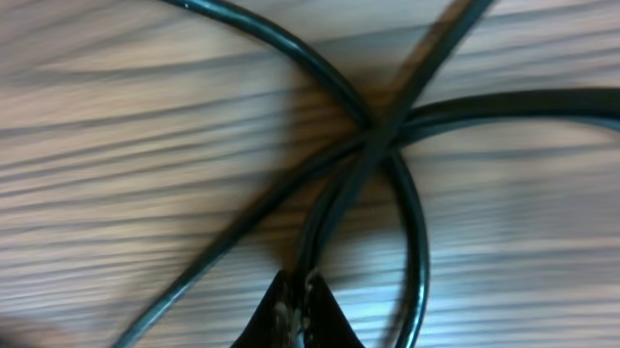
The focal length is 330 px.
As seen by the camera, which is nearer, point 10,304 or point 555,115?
point 555,115

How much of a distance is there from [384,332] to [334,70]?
79 mm

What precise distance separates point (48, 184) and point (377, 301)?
0.342ft

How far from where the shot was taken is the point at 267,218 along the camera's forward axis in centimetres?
9.5

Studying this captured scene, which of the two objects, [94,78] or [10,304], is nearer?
[94,78]

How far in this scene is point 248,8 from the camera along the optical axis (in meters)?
0.078

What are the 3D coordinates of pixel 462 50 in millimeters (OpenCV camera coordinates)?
(35, -29, 77)

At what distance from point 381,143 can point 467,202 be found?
0.094 ft

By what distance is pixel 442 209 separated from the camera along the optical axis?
0.089 metres

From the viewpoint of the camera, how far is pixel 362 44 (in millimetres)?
78

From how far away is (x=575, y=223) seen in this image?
88 millimetres

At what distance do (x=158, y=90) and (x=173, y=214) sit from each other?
0.035 metres

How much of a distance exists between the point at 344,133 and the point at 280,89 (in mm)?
20

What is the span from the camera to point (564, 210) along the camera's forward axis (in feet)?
0.285

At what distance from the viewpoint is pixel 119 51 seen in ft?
0.274

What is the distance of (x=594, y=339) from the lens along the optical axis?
3.85 inches

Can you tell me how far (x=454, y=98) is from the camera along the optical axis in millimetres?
81

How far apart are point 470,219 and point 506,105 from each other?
0.100 feet

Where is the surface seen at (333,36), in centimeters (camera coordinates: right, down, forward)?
(0.6, -3.3, 7.8)

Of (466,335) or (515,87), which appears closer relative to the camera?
(515,87)

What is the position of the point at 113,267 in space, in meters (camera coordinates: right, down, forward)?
(-0.063, 0.030, 0.104)
